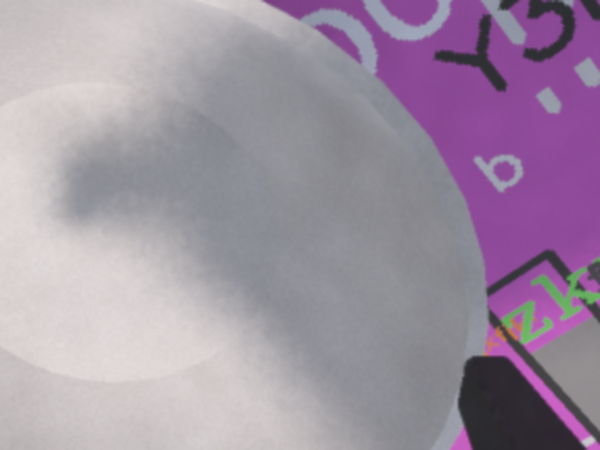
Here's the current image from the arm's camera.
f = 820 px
Question: Check whether the distance from the camera to the bowl at (82, 252) exceeds 10 centimeters.
1: Yes 2: No
Answer: 1

Question: Check whether the distance from the camera to the spot at (414, 103) exceeds 10 centimeters.
1: No 2: Yes
Answer: 2

Question: Check whether the distance from the camera to the spot at (502, 65) exceeds 7 centimeters.
1: No 2: Yes
Answer: 2

Question: Check whether the distance from the camera to the spot at (341, 80) exceeds 26 centimeters.
1: Yes 2: No
Answer: 2

Question: Check whether the distance from the camera to the spot at (168, 172) exceeds 34 centimeters.
1: No 2: Yes
Answer: 1

Question: Check whether the distance from the camera to the spot at (9, 264) exceeds 40 centimeters.
1: No 2: Yes
Answer: 1

